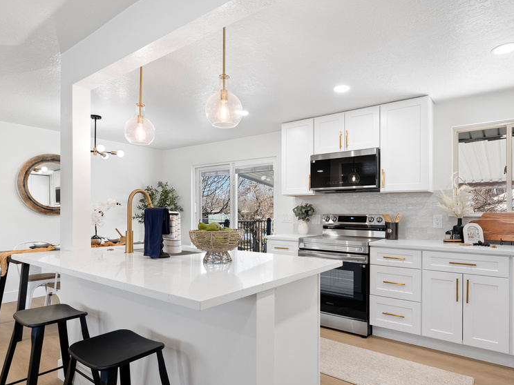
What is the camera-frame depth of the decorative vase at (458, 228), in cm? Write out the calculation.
Edges: (461, 218), (461, 242)
Real size across the line of sight ≈ 23.3 cm
Size in pixels = 242 - 218 = 24 px
Focal length ≈ 310 px
Depth = focal length * real size / size in pixels = 310 * 23.3 / 24 = 301.0 cm
